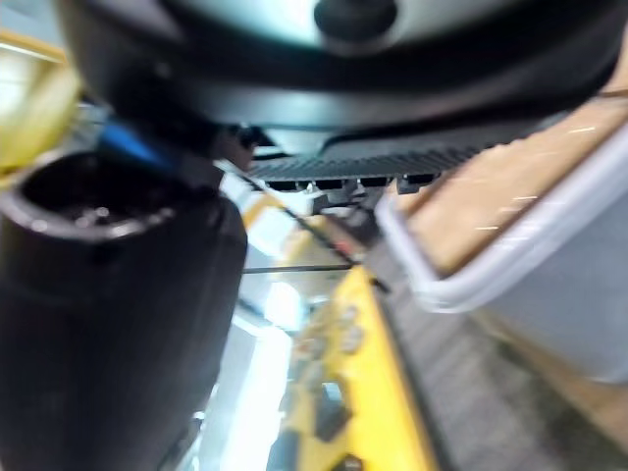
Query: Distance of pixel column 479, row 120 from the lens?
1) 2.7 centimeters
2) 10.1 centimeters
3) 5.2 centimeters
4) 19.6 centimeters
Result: 3) 5.2 centimeters
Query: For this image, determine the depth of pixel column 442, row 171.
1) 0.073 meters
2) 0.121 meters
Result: 1) 0.073 meters
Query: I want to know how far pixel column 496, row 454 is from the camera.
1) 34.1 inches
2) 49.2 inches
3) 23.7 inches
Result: 3) 23.7 inches
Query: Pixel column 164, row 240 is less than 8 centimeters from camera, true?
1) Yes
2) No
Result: 1) Yes
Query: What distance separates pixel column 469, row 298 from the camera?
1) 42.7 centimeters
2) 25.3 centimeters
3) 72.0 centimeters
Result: 2) 25.3 centimeters
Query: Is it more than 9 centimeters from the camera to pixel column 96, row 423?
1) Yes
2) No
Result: 2) No
